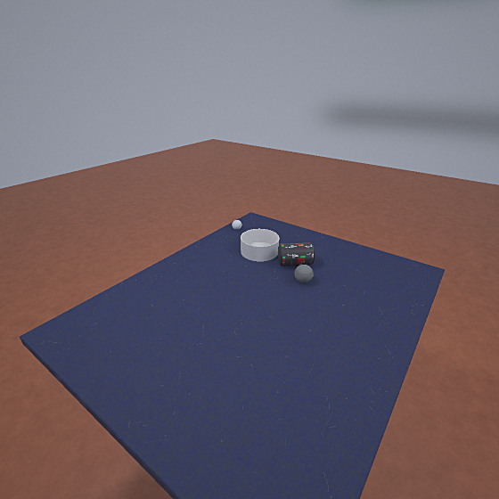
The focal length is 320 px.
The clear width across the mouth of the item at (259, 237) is 0.132 metres.
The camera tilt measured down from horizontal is 30 deg.
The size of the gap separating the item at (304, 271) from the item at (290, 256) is 0.037 metres.
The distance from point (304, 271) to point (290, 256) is 0.090 metres.
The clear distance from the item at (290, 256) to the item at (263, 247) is 0.013 metres.
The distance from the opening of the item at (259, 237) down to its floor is 0.055 metres.
